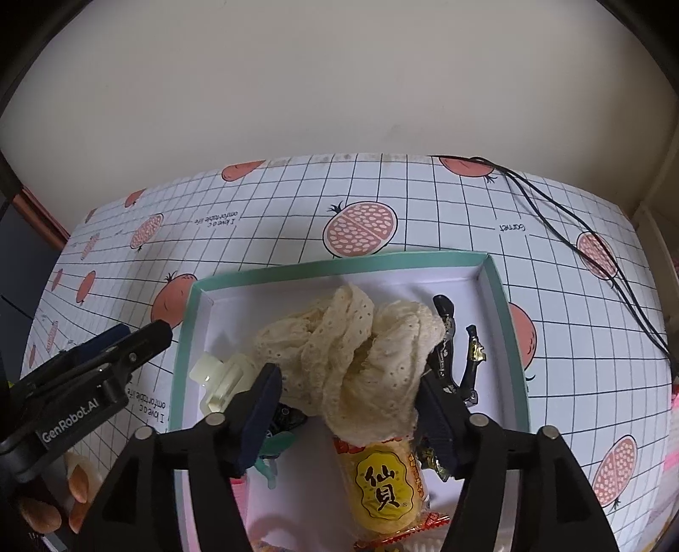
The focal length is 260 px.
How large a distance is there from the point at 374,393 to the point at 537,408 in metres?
0.132

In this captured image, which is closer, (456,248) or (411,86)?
(456,248)

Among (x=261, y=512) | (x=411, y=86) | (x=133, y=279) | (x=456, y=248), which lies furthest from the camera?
(x=133, y=279)

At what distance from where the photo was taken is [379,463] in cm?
11.7

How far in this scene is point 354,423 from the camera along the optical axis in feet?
0.351

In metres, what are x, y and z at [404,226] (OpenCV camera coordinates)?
(0.053, -0.064, 0.219)

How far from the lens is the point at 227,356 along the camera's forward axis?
186mm

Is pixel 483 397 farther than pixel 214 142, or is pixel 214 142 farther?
pixel 214 142

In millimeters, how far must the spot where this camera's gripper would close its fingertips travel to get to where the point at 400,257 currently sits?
86

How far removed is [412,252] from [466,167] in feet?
0.552

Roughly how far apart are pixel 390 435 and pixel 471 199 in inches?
8.82

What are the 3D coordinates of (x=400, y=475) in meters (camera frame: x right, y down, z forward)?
(0.029, 0.092, 0.111)

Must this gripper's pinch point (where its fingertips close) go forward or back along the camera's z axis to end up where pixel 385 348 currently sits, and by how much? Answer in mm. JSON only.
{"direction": "back", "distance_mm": 23}

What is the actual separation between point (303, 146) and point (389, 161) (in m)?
0.149

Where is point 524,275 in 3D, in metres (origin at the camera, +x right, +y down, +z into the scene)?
(0.150, -0.019, 0.179)

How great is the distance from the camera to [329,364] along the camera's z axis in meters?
0.114

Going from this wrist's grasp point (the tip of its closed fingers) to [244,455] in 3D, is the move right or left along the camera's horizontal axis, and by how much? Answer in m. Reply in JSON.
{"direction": "left", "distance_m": 0.032}

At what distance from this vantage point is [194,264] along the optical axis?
0.243 metres

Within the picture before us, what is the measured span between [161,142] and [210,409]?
47.7 centimetres

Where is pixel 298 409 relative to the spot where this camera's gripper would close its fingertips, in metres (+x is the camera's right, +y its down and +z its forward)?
(-0.027, 0.025, 0.006)

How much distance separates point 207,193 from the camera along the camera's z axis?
0.991ft

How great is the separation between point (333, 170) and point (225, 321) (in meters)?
0.199

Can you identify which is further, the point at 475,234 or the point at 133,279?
the point at 133,279

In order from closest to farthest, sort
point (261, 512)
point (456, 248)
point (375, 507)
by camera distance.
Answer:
point (375, 507) → point (261, 512) → point (456, 248)

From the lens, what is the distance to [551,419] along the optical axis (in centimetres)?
12.7

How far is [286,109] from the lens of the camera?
281 millimetres

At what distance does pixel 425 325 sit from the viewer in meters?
0.111
